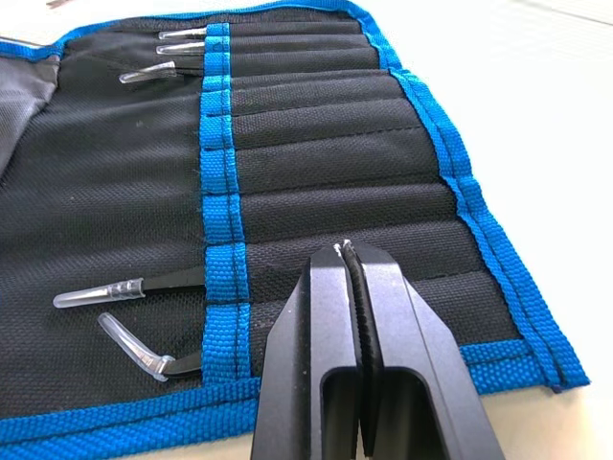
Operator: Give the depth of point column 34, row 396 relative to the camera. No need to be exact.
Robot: ~0.09 meters
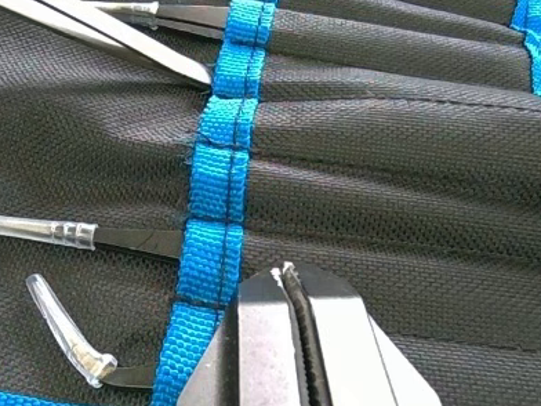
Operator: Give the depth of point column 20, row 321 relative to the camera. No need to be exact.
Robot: ~0.10 meters
